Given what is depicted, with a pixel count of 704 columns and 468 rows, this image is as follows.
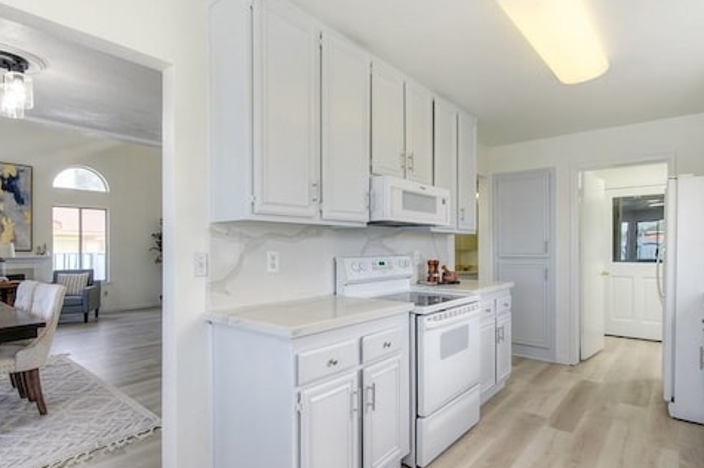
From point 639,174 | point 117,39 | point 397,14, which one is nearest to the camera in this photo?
point 117,39

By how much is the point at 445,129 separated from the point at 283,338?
232cm

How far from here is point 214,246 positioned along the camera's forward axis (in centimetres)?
200

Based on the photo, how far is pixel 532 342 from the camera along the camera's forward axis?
4.27 meters

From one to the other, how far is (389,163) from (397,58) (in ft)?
2.15

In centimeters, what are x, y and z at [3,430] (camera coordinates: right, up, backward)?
(-230, -130, -268)

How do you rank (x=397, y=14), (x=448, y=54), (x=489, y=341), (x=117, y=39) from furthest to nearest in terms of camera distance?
(x=489, y=341), (x=448, y=54), (x=397, y=14), (x=117, y=39)

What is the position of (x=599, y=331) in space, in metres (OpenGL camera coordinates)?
(2.83, -1.11, -4.56)

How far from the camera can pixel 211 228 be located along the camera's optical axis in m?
1.98

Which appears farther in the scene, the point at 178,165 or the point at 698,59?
the point at 698,59

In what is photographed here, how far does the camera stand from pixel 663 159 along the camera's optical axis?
367cm

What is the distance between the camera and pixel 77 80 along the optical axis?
3.37 m

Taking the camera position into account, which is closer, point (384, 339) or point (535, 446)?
point (384, 339)

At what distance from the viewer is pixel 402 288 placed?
3094 millimetres

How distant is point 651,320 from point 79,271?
8.50 metres

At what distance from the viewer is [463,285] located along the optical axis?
321 centimetres

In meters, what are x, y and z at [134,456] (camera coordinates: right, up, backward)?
(-1.27, -1.30, -2.34)

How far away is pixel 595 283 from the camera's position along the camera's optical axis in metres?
4.47

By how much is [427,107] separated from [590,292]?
2822 mm

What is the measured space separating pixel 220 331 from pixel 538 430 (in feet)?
7.09

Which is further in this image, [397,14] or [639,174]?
[639,174]

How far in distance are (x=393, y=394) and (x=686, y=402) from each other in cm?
225

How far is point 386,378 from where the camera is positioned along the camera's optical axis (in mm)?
1993
